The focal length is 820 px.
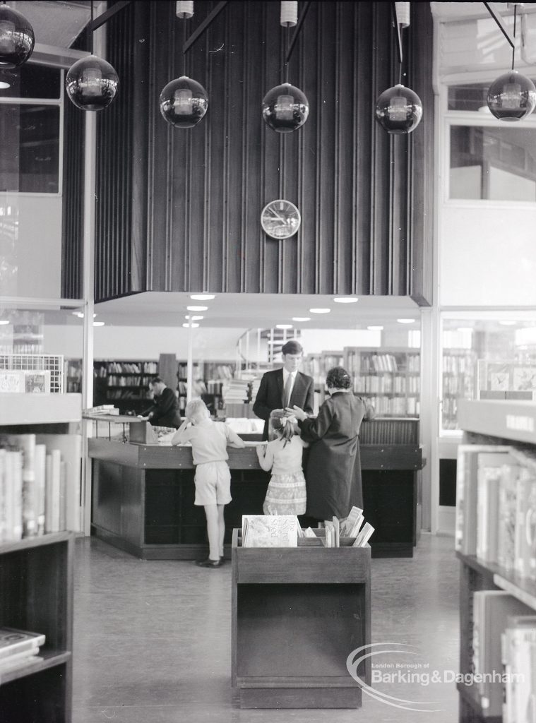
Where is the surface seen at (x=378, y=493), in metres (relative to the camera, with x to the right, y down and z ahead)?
(1.02, 1.21, 7.50)

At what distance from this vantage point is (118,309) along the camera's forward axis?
970 cm

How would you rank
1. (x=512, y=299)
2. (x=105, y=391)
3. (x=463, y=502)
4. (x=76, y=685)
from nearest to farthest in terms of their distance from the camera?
1. (x=463, y=502)
2. (x=76, y=685)
3. (x=512, y=299)
4. (x=105, y=391)

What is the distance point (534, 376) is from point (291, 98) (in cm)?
413

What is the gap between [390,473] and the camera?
7.52 meters

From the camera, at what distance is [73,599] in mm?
2975

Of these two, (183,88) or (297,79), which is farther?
(297,79)

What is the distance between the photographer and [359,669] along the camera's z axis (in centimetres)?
403

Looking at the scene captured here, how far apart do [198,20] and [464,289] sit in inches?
151

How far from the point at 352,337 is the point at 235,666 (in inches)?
250

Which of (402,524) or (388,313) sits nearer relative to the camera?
(402,524)

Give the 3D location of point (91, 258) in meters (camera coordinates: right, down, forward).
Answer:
(-1.91, -1.11, 8.83)

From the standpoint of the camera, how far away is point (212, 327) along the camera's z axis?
1023cm

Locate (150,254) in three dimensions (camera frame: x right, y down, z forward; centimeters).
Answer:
(-111, -101, 771)

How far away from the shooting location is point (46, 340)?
9.11 m

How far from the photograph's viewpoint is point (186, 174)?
775 centimetres

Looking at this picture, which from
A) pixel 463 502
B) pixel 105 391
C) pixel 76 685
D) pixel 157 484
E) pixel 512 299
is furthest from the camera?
pixel 105 391

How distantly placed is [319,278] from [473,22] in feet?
10.7

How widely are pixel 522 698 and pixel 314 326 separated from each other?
318 inches

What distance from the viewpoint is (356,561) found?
4.08 metres

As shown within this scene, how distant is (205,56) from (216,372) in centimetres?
408

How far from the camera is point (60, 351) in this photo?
359 inches

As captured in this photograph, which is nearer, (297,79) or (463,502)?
(463,502)
